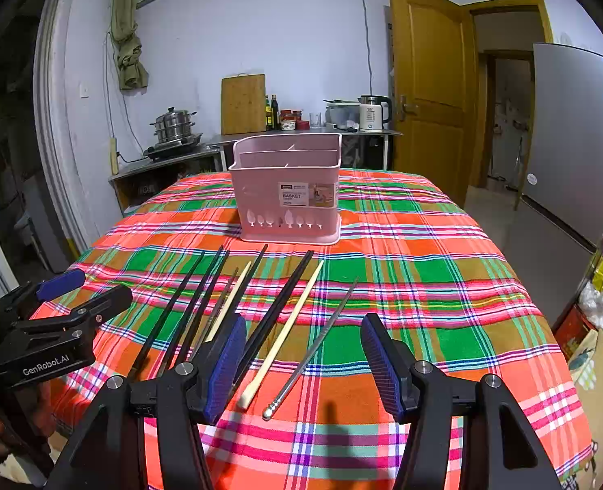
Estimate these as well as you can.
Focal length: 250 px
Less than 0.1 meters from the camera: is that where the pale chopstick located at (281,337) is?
No

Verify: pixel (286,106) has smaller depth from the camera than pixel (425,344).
No

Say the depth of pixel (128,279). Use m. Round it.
0.30 meters

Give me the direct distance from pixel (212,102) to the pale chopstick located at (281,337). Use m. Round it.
1.83 meters

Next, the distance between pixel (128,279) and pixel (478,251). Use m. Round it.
0.51 meters

